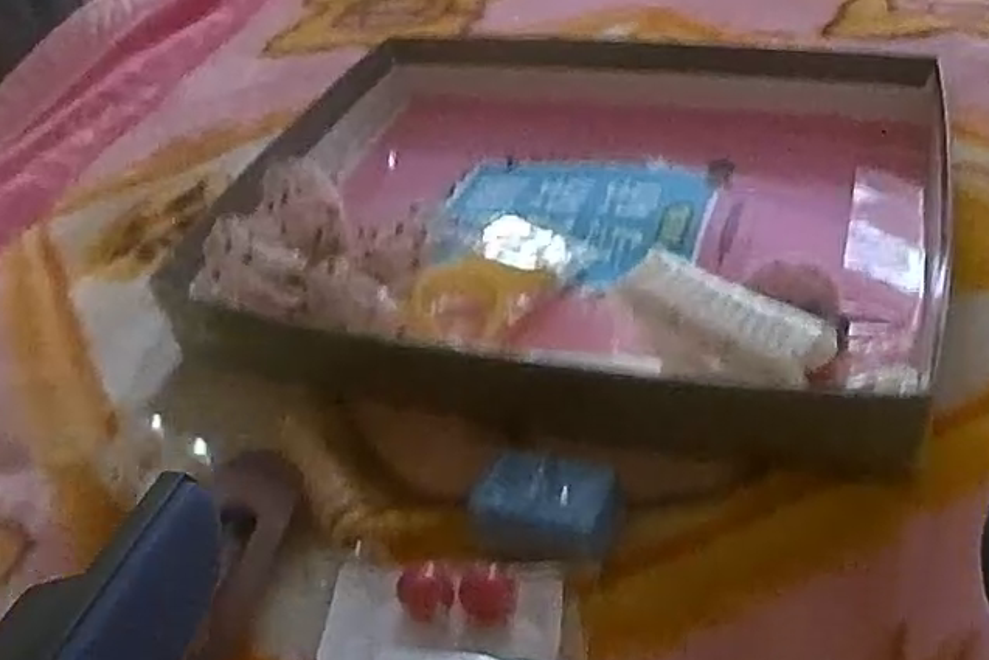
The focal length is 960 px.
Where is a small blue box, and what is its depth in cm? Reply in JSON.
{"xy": [534, 505], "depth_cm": 27.7}
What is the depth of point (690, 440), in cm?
30.9
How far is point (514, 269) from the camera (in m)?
0.38
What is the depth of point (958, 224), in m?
0.39
